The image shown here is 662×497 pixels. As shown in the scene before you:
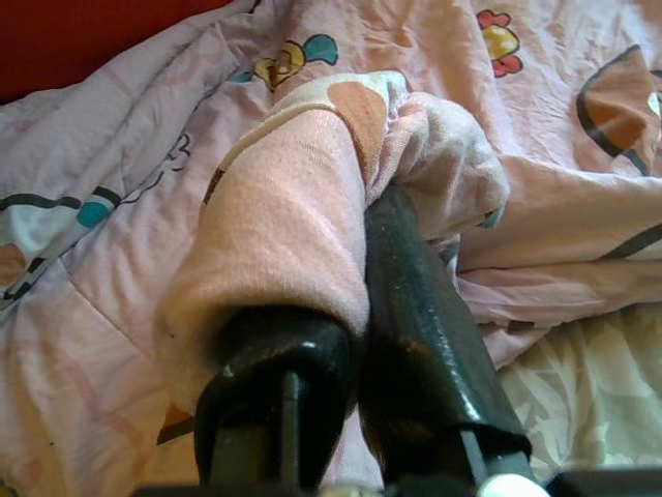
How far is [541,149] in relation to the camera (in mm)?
402

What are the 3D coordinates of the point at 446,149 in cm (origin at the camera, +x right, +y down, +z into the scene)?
(2.8, -2.3, 9.8)

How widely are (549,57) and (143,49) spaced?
0.472m

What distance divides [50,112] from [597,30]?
621 mm

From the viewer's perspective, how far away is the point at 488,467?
63 millimetres

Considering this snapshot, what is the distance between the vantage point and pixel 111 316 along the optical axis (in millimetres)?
334

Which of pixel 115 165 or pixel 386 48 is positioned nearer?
pixel 115 165

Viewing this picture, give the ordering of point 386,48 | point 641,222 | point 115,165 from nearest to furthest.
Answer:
point 641,222, point 115,165, point 386,48

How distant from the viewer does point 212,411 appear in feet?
0.224

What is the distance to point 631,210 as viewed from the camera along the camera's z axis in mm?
281

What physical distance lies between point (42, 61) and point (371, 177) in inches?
18.59

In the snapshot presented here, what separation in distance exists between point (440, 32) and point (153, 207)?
0.390 metres

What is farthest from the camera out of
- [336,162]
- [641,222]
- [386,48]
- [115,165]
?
[386,48]

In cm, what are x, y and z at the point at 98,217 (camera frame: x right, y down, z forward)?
(-21.5, -2.6, 38.3)

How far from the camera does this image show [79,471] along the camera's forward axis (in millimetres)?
284

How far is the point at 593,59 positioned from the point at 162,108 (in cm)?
48.9

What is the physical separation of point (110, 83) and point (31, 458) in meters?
0.347

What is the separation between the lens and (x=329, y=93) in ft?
0.254

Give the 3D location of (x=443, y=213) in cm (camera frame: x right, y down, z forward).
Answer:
(3.1, -0.9, 11.1)

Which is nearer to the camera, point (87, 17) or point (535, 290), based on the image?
point (535, 290)

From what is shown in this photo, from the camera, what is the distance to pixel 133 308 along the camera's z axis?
1.106 ft

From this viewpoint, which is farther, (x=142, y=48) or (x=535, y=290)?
(x=142, y=48)

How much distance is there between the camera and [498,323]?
11.86 inches
